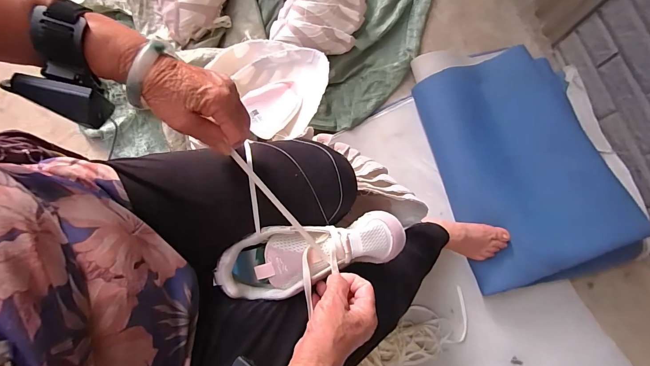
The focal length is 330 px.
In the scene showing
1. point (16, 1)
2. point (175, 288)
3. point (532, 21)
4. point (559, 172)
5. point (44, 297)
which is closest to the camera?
point (44, 297)

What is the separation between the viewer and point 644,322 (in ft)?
2.62

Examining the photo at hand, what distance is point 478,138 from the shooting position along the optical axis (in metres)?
0.81

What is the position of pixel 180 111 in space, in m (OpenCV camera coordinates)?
(-0.127, -0.062, 0.283)

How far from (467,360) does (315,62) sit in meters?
0.73

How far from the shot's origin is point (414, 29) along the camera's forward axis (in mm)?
907

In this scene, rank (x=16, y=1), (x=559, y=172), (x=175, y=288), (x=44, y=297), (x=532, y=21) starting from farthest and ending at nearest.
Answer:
(x=532, y=21), (x=559, y=172), (x=175, y=288), (x=16, y=1), (x=44, y=297)

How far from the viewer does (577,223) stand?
0.73 metres

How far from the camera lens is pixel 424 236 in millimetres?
670

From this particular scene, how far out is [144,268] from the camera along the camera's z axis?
0.30 meters

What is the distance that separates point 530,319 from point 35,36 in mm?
959

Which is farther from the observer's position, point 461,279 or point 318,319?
point 461,279

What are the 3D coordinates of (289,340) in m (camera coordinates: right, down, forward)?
(-0.039, 0.172, 0.356)

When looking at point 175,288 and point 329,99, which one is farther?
point 329,99

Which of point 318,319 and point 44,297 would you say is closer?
point 44,297

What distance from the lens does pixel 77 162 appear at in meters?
0.34

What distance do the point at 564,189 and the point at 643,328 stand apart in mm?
397

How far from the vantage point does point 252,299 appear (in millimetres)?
391

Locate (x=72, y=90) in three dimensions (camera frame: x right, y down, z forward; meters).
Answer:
(-0.210, -0.077, 0.267)

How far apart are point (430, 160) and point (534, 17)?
0.56m

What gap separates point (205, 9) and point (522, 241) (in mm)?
934

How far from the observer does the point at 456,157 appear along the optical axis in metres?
0.81

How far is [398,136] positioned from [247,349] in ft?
2.13
